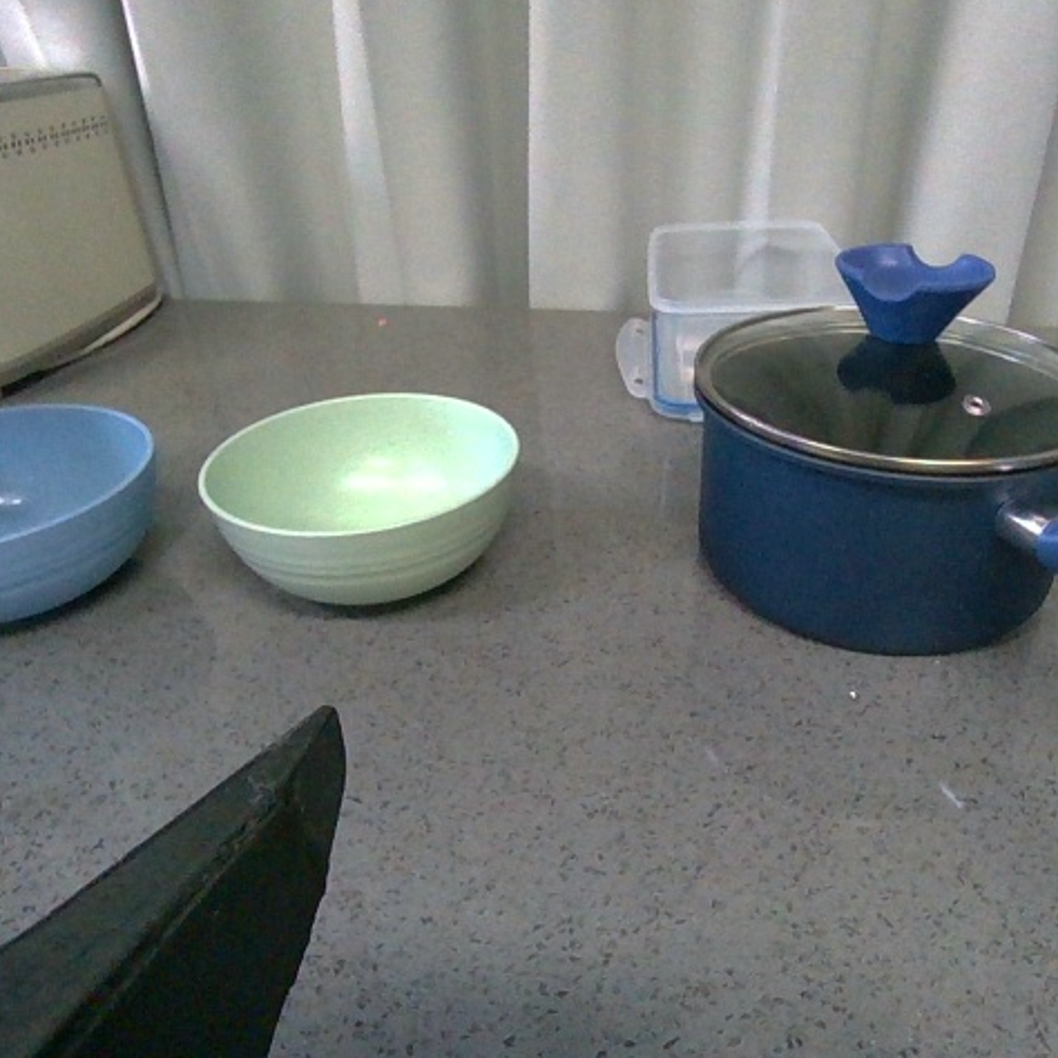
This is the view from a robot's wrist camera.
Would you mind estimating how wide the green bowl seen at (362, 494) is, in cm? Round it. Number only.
12
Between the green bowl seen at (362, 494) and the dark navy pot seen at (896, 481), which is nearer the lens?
dark navy pot
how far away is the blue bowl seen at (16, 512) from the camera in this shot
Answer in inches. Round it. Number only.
17
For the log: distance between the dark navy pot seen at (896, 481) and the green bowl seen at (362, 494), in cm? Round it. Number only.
25
